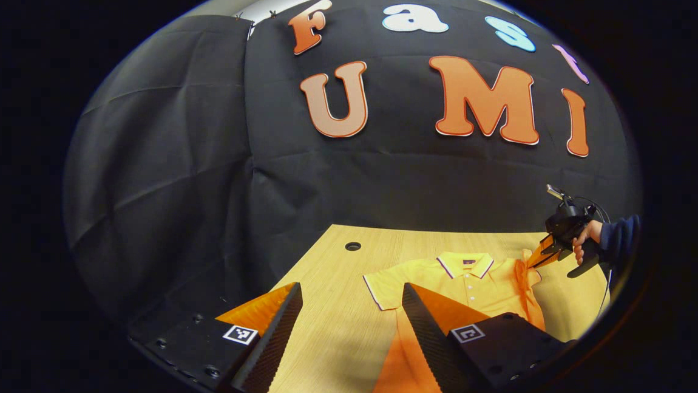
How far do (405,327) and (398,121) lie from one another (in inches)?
25.42

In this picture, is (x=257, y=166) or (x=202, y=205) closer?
(x=202, y=205)

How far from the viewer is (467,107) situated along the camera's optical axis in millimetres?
463

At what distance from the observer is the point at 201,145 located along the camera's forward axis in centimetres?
53.0

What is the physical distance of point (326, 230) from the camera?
2.696 ft

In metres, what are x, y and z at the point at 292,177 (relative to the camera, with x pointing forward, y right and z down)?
(0.762, -0.228, -0.091)

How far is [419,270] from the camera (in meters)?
0.492

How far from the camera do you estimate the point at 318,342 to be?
0.953ft

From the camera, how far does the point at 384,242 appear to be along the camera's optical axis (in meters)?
0.667

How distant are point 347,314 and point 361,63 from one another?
838 millimetres

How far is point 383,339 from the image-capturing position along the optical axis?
0.941 ft

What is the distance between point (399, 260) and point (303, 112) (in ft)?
2.245

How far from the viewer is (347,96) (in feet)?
1.935

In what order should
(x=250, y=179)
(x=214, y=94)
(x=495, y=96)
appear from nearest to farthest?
1. (x=495, y=96)
2. (x=214, y=94)
3. (x=250, y=179)

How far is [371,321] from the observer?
0.344 metres

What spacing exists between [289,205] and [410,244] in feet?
1.721

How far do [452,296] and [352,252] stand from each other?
357 mm

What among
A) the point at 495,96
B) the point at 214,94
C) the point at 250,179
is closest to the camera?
the point at 495,96

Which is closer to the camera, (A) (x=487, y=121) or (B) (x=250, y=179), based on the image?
(A) (x=487, y=121)

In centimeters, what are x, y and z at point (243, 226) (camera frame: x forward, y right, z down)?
(72.7, -44.9, 13.8)

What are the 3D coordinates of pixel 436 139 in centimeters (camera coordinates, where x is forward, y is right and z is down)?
(55.4, 27.9, -21.1)

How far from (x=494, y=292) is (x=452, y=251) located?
0.773 feet

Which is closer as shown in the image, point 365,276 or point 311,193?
point 365,276
